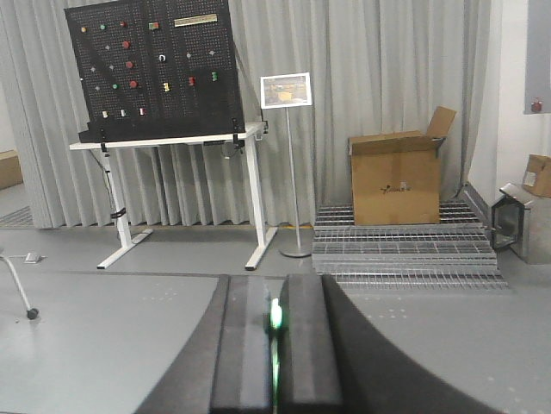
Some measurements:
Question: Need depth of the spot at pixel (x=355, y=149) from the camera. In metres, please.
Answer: Maybe 2.37m.

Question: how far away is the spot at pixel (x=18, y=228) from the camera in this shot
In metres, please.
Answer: 3.87m.

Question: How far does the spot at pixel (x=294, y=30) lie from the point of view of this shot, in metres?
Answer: About 2.78m.

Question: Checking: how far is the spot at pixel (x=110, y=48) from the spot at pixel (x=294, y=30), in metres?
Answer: It comes to 1.14m.

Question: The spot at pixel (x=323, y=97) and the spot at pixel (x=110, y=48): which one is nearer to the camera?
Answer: Pretty sure it's the spot at pixel (x=110, y=48).

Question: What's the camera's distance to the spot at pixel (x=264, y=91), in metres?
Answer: It's 2.50m away.

